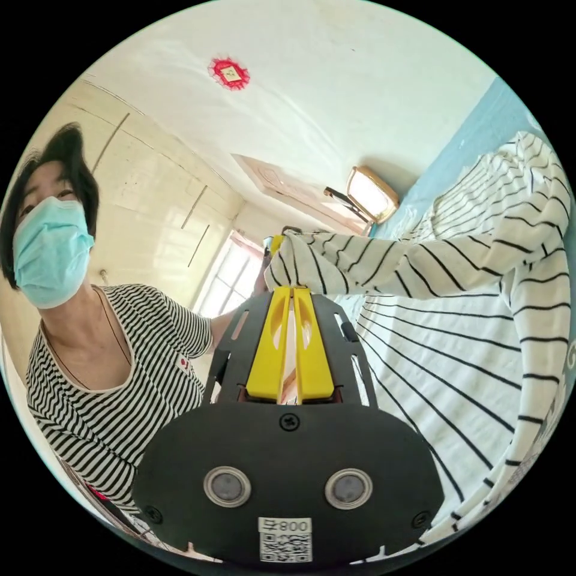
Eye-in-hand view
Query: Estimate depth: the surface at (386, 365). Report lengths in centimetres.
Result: Approx. 27.5 centimeters
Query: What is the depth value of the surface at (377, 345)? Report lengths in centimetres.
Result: Approx. 35.3 centimeters
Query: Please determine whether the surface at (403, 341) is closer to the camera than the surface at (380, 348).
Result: Yes
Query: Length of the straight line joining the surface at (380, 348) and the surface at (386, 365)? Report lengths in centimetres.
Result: Approx. 6.1 centimeters
